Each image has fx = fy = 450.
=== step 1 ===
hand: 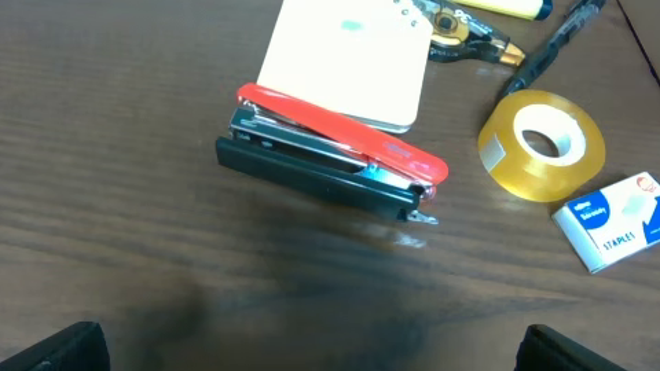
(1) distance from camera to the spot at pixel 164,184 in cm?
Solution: approx. 20.0 centimeters
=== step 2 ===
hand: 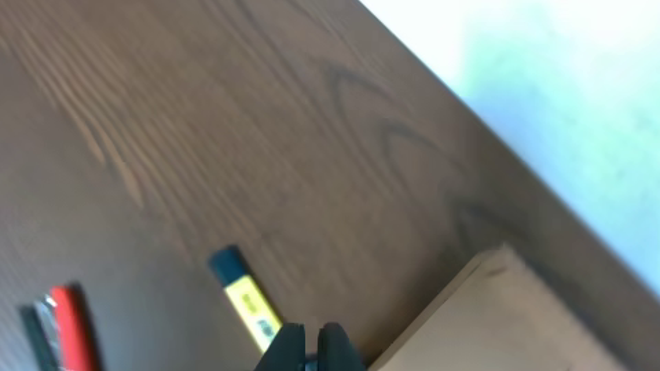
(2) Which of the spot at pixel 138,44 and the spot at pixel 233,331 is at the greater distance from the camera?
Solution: the spot at pixel 138,44
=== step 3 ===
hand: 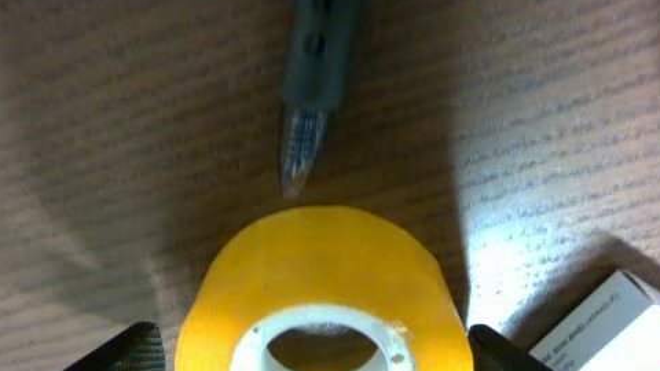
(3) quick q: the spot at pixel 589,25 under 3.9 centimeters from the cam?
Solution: no
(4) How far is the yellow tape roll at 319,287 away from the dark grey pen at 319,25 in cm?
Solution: approx. 4.0 centimeters
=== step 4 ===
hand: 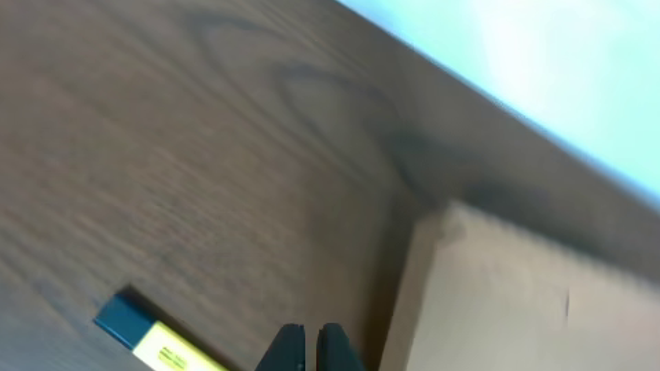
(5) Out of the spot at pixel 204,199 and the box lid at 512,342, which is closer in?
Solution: the box lid at 512,342
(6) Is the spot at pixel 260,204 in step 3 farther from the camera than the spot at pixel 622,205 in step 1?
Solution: no
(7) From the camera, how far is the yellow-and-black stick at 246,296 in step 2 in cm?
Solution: approx. 39.9 centimeters
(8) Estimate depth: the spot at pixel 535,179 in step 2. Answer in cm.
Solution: approx. 52.5 centimeters
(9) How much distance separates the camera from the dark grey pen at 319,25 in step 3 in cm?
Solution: approx. 6.7 centimeters
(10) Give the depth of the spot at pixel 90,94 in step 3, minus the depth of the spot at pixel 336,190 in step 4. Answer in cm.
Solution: -29.0 centimeters
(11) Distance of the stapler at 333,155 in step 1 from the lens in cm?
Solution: approx. 19.7 centimeters
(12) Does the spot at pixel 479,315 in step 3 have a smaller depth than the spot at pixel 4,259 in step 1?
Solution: yes
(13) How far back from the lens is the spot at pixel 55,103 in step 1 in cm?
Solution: approx. 21.3 centimeters
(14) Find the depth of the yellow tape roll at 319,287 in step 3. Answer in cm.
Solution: approx. 7.0 centimeters
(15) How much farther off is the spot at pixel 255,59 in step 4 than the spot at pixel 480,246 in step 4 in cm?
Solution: approx. 11.8 centimeters
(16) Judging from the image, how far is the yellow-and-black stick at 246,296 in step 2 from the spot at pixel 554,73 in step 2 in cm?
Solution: approx. 35.6 centimeters
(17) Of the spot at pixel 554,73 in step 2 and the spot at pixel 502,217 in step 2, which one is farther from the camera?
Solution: the spot at pixel 502,217 in step 2
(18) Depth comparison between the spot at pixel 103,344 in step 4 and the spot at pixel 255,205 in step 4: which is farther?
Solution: the spot at pixel 255,205 in step 4
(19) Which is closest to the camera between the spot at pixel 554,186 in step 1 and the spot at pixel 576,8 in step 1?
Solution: the spot at pixel 554,186 in step 1
